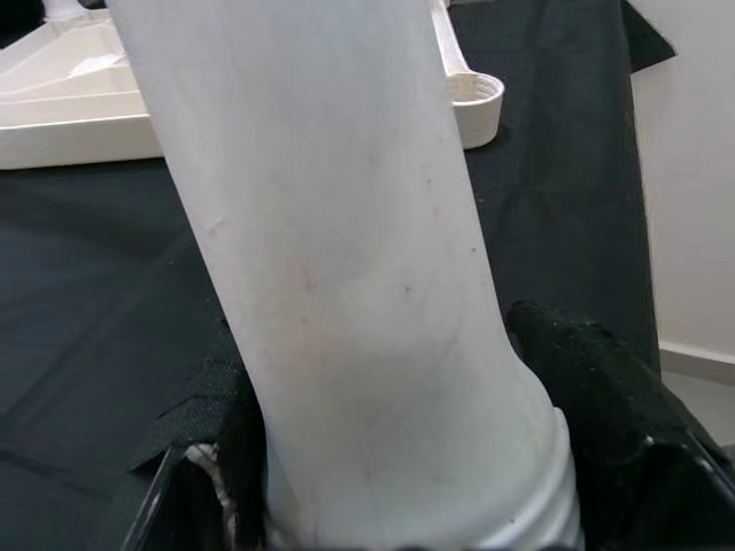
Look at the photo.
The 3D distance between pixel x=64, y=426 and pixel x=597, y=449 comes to 220 mm.
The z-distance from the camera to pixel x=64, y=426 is 201 mm.
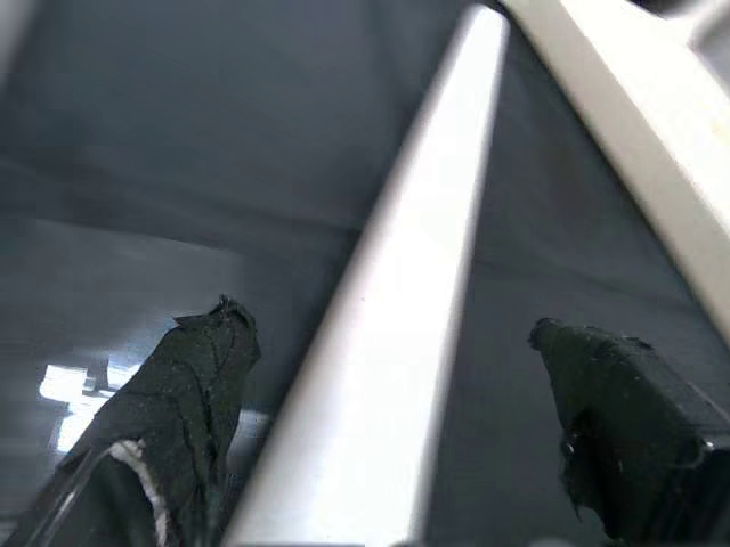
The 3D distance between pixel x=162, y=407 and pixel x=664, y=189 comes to 315 mm.
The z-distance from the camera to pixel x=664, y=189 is 286 mm.
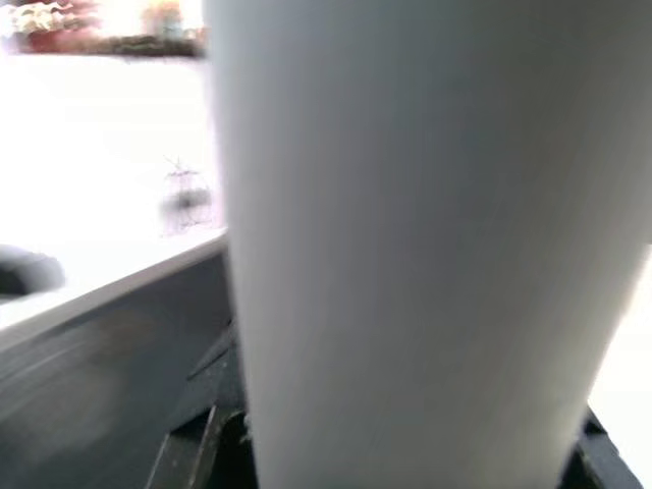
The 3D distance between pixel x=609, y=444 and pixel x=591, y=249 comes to 38 mm.
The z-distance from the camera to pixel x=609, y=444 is 62 mm.
